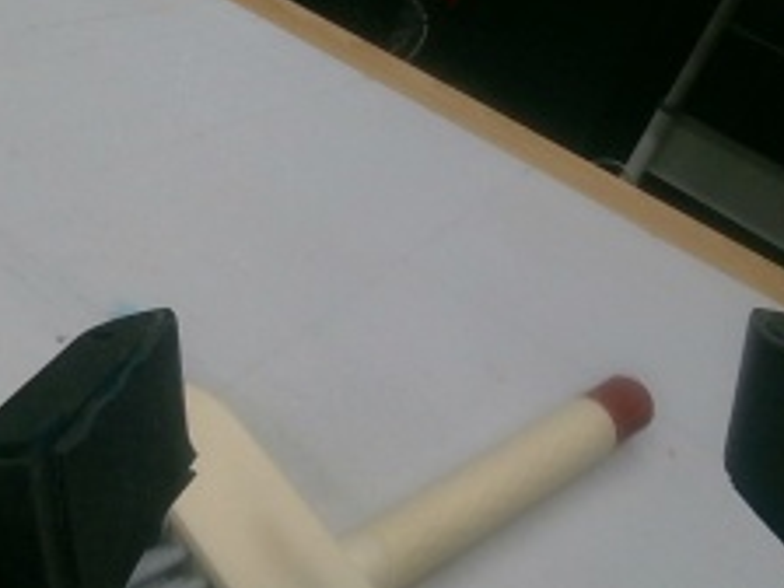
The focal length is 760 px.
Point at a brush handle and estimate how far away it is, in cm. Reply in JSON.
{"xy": [407, 544], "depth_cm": 20.8}
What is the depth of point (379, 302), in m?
0.31
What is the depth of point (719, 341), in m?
0.37
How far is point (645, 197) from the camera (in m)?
0.51
